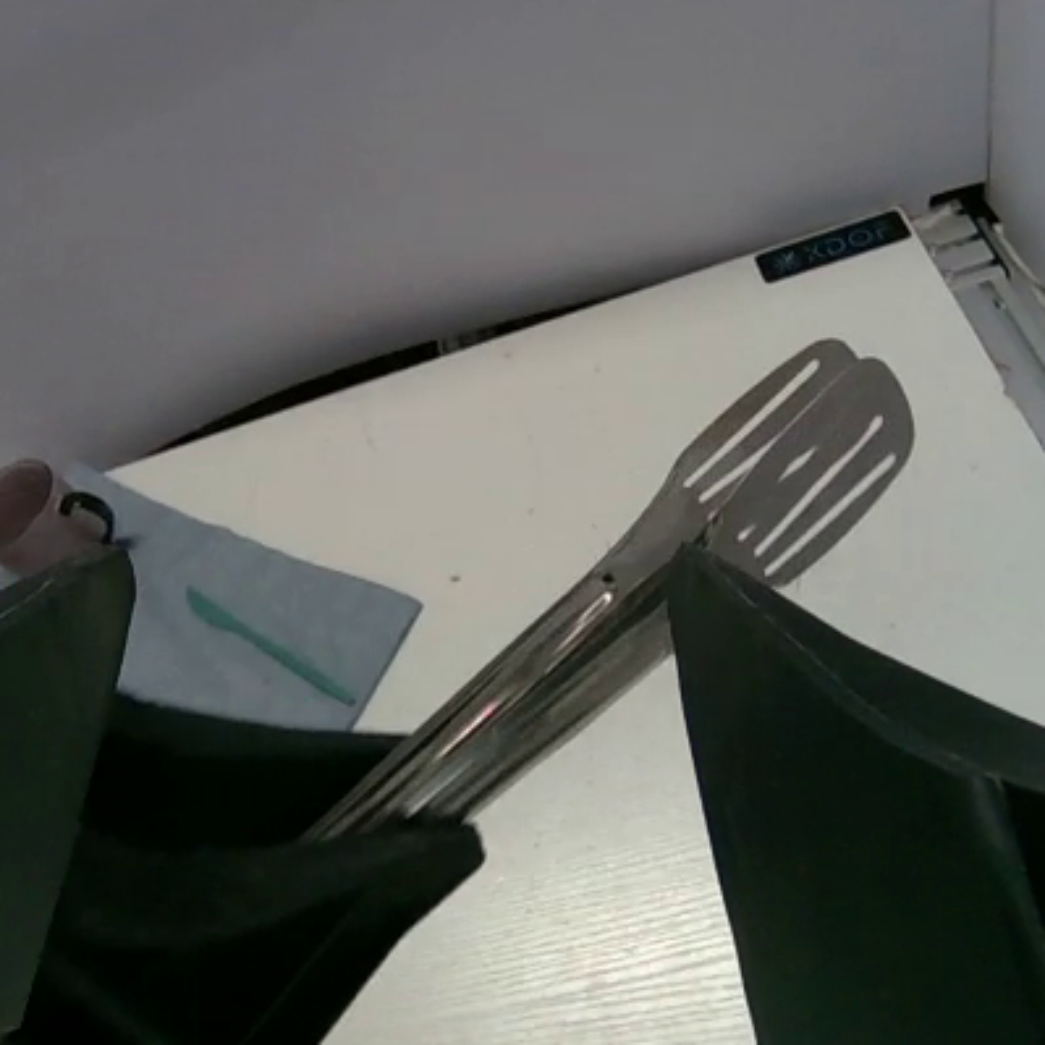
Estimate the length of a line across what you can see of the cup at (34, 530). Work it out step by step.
Actual span: about 8.3 cm
Endpoints: (9, 570), (65, 484)
Apparent span = sqrt((65 - 9)^2 + (570 - 484)^2) = 103 px
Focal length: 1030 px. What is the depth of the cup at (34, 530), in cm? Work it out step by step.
Depth = focal length * actual span / apparent span = 1030 * 8.3 / 103 = 83.0 cm
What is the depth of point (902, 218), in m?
0.778
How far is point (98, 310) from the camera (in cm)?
83.5
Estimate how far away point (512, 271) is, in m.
0.834
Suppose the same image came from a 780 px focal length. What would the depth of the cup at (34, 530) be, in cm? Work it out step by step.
Depth = focal length * actual span / apparent span = 780 * 8.3 / 103 = 62.9 cm
